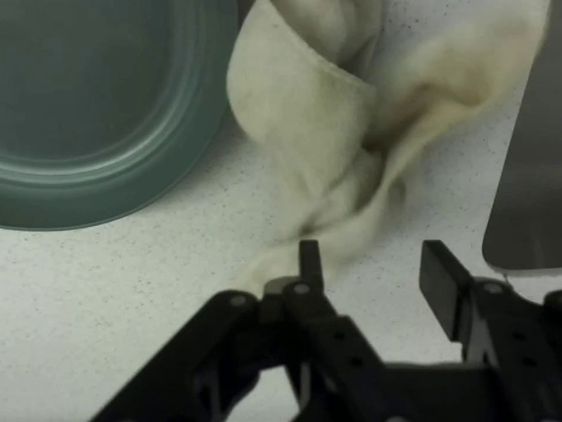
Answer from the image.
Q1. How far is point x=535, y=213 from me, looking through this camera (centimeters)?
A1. About 34.7 cm from the camera.

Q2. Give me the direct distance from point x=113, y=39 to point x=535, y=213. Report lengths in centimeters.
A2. I get 33.3 cm.

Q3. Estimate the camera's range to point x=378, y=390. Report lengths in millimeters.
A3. I'd say 78 mm.

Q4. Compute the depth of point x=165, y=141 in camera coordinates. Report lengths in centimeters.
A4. Maybe 25.9 cm.

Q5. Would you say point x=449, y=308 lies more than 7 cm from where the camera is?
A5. yes

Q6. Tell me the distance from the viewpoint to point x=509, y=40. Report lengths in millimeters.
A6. About 240 mm.

